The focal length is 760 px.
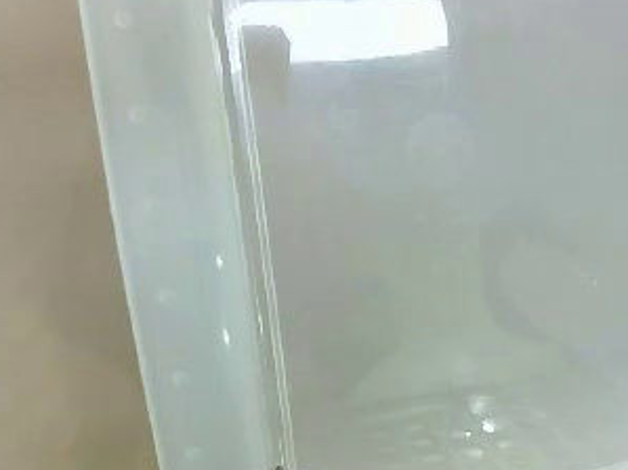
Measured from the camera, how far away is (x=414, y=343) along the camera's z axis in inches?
7.59

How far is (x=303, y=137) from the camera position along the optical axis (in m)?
0.179

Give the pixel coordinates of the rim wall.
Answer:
(192, 254)

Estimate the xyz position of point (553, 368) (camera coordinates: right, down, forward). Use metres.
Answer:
(0.066, 0.035, 0.199)

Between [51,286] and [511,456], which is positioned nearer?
[51,286]

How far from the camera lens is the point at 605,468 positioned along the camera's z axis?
0.672ft

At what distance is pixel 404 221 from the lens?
185 mm

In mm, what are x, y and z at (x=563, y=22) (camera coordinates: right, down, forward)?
(63, -53, 179)

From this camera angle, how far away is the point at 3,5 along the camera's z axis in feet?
0.542

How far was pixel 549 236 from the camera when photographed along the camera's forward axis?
0.190 m

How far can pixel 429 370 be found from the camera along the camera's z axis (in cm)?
19.5

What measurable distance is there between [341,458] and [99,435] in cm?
6.5

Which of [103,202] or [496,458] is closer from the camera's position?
[103,202]

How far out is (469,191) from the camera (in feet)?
0.608

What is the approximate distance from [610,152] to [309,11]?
84 mm
